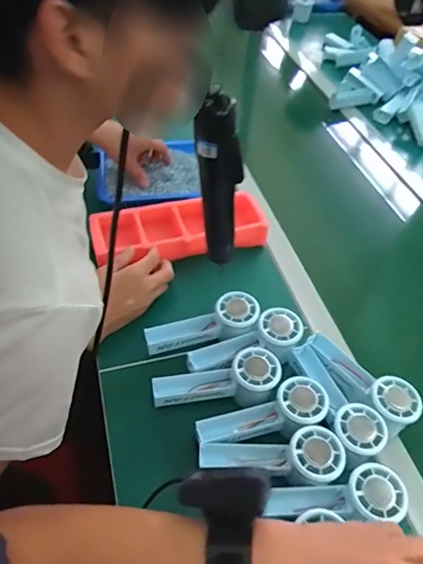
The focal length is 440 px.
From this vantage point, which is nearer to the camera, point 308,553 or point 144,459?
point 308,553

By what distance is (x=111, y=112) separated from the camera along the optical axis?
1.190 feet

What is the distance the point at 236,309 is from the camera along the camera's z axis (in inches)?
23.23

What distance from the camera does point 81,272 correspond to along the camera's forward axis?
1.237 feet

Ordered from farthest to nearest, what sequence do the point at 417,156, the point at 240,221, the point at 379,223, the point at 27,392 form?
the point at 379,223 → the point at 417,156 → the point at 240,221 → the point at 27,392

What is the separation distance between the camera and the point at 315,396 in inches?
19.89

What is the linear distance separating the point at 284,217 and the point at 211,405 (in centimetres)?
154.0

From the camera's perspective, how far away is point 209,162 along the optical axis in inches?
16.60

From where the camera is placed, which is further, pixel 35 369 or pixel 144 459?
pixel 144 459

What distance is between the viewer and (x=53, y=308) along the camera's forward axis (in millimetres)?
371

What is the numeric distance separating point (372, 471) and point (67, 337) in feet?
1.089

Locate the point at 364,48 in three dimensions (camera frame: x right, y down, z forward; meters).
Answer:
(0.441, -0.674, 1.283)

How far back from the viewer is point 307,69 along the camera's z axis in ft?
5.740

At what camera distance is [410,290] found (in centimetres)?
163.5

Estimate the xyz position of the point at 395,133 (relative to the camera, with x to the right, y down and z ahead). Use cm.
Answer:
(44.5, -35.8, 107.3)

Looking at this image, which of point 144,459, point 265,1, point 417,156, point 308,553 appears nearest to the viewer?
point 308,553

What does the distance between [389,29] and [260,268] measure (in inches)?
52.64

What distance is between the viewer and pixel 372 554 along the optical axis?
0.332 m

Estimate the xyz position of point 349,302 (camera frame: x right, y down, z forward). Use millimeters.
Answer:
(590, 86, 1903)

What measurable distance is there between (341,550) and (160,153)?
708mm

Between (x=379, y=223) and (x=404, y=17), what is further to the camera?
(x=379, y=223)

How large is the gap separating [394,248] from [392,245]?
13mm

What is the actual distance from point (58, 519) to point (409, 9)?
5.830 ft
